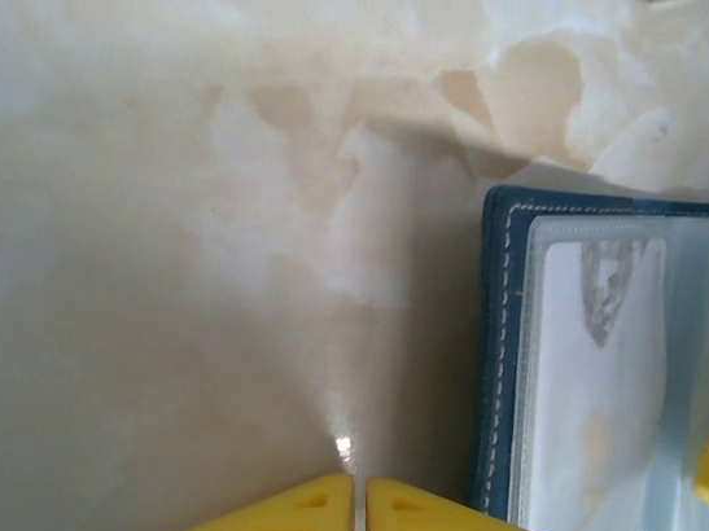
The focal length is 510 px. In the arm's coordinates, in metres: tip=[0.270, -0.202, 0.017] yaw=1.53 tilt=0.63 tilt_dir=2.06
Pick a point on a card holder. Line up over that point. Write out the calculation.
Card holder: at (631, 310)
Spot straight below the gripper: (349, 491)
Gap right in the picture ≈ 0.058 m
Gap up in the picture ≈ 0.033 m
Picture right, in the arm's axes = (cos(yaw), sin(yaw)) = (cos(1.53), sin(1.53)) = (0.041, 0.999)
Picture up, in the arm's axes = (-sin(yaw), cos(yaw)) = (-0.999, 0.041)
Move = gap right × picture right + gap up × picture up = 0.058 × (0.041, 0.999) + 0.033 × (-0.999, 0.041) = (-0.031, 0.059) m
Goal = tip + move = (0.270, -0.202) + (-0.031, 0.059) = (0.239, -0.143) m
Distance to move = √((-0.031)² + 0.059²) = 0.067 m
Already lined up (within 0.02 m)? 0.067 ≥ 0.02, so no
